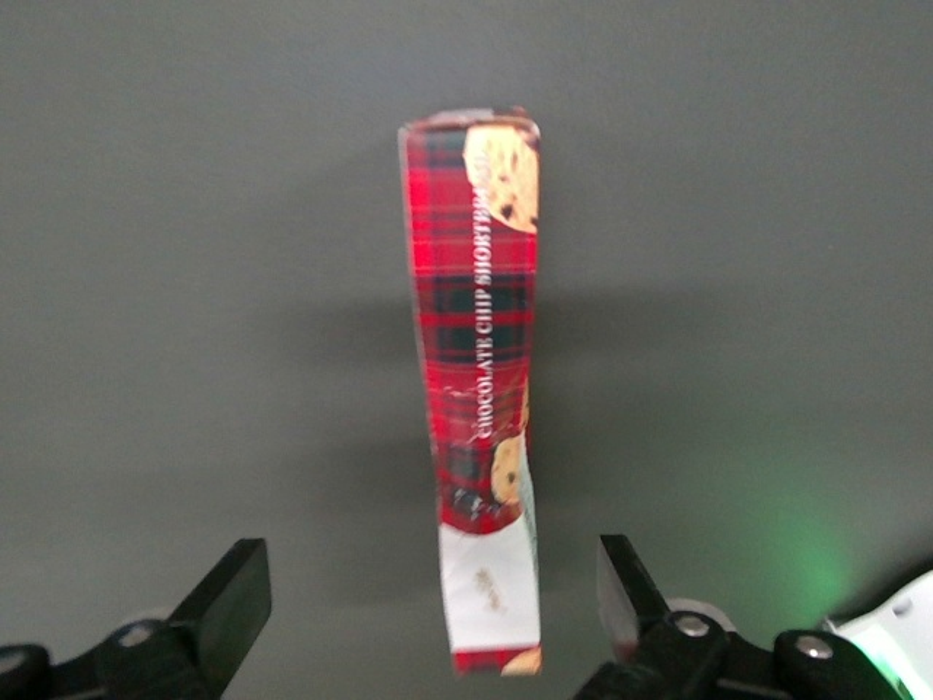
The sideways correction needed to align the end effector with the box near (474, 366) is 1.4cm to the right.
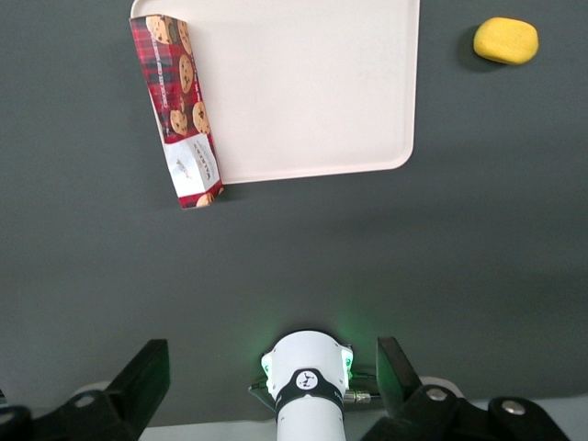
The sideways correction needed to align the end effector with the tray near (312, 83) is 3.8cm to the right.
